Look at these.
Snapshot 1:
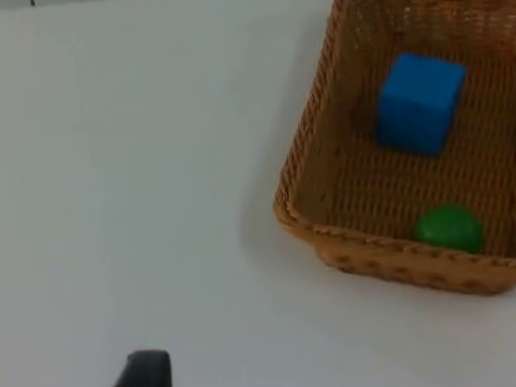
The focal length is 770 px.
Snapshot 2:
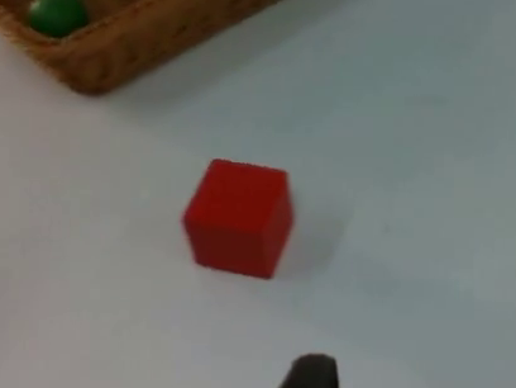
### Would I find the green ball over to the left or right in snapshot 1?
Right.

